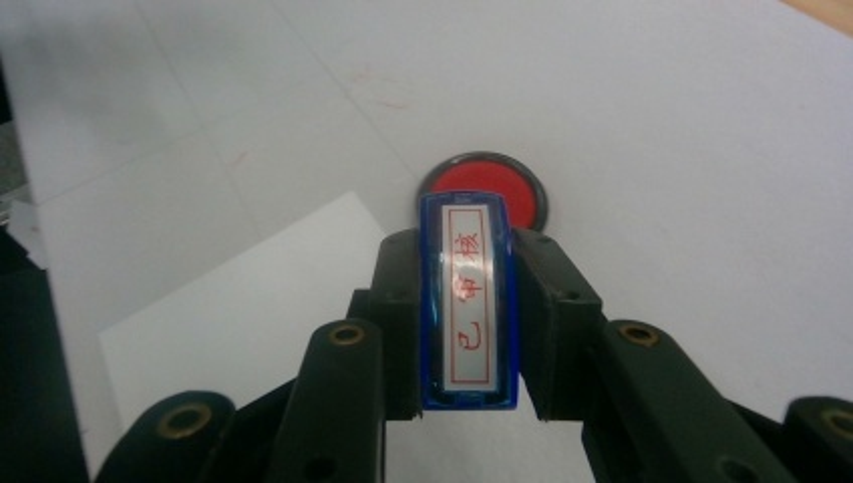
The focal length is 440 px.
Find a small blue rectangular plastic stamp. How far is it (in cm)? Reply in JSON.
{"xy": [469, 327], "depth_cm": 9.0}
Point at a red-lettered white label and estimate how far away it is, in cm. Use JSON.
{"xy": [465, 234], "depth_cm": 9.7}
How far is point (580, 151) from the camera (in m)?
0.255
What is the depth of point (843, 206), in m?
0.227
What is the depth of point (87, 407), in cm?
20.0
